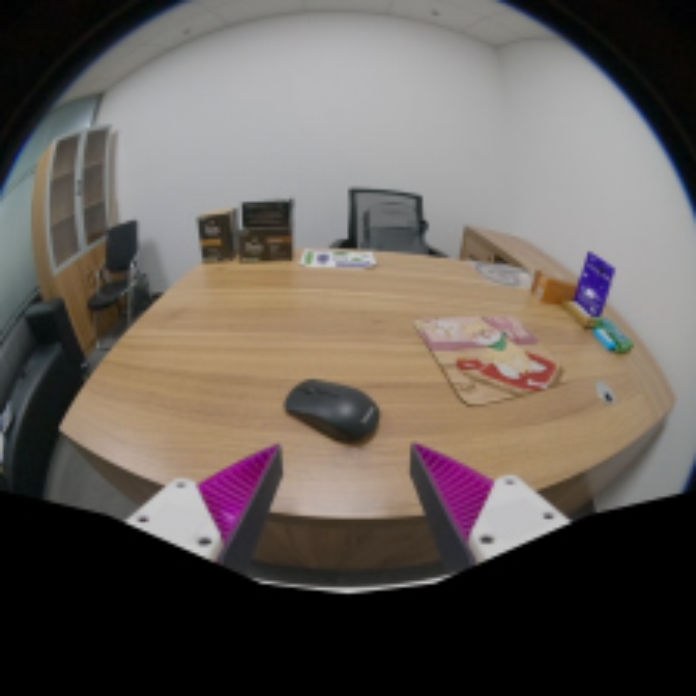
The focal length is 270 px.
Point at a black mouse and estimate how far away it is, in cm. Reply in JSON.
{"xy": [340, 411], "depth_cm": 27.9}
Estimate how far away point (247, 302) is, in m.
0.511
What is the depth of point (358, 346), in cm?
41.6
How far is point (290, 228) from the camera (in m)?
0.646
